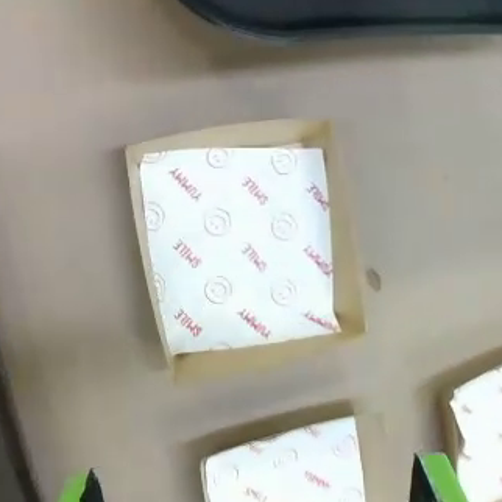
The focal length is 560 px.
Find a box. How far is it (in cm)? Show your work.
Position in the image: (282, 133)
Edge pixels: (226, 126), (273, 365)
Apparent span = √((273 - 226)² + (365 - 126)²) = 244 px
Real span ≈ 15.6 cm
Depth = focal length × real span / apparent span = 560 × 15.6 / 244 = 35.8 cm
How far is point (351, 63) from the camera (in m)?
0.374
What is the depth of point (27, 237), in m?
0.329
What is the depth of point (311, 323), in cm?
37.9
